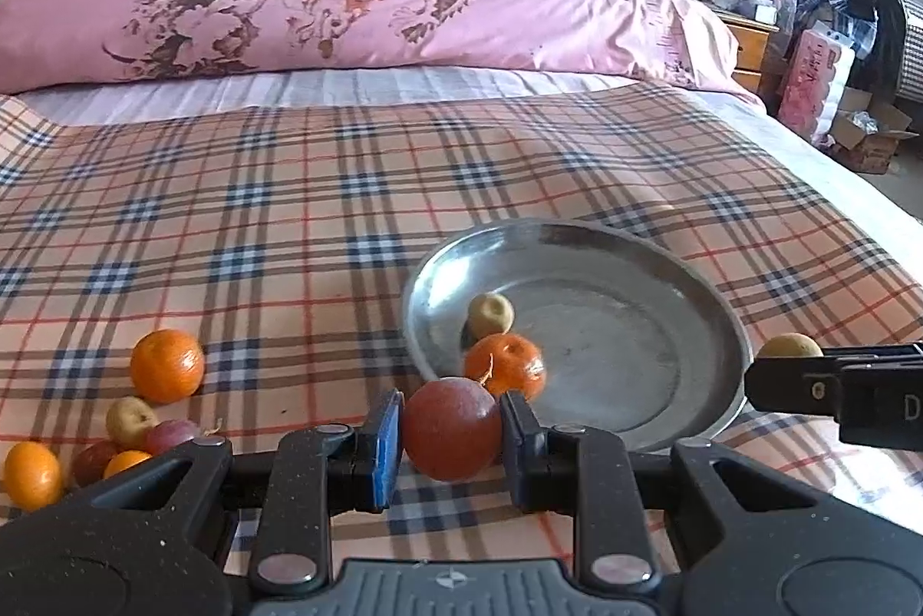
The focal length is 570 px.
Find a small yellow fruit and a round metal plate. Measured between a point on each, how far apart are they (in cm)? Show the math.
Small yellow fruit: at (490, 314), depth ≈ 33.0 cm
Round metal plate: at (648, 356), depth ≈ 34.3 cm
Offset in the image plane ≈ 10.5 cm
Depth offset = 34.3 - 33.0 = 1.3 cm
Total distance = √(offset in the image plane² + depth offset²) = √(10.5² + 1.3²) = 10.6 cm
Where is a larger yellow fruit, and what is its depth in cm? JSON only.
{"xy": [30, 467], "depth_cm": 20.1}
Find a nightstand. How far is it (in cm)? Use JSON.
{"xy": [750, 33], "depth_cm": 191.8}
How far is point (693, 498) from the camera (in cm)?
7.7
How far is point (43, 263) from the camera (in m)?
0.36
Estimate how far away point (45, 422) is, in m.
0.25
